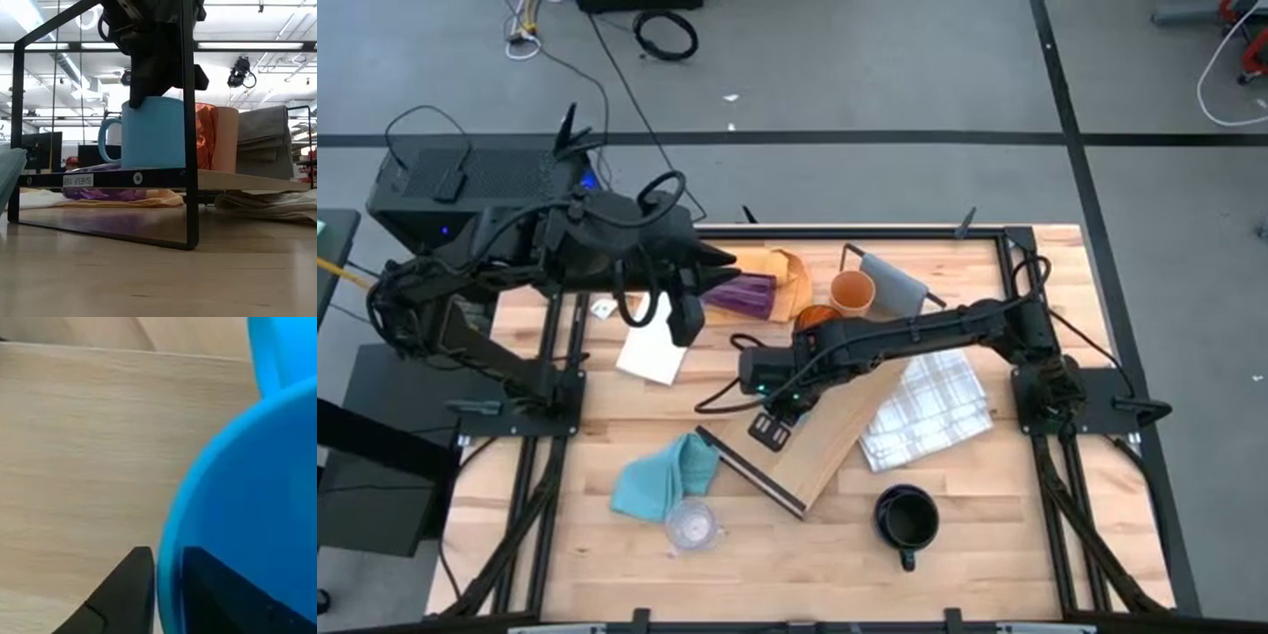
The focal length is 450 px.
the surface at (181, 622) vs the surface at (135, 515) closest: the surface at (181, 622)
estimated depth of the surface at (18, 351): 19.4 cm
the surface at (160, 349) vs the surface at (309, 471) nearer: the surface at (309, 471)
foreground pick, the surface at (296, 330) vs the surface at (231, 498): the surface at (296, 330)
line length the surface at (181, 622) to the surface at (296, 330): 6.7 cm
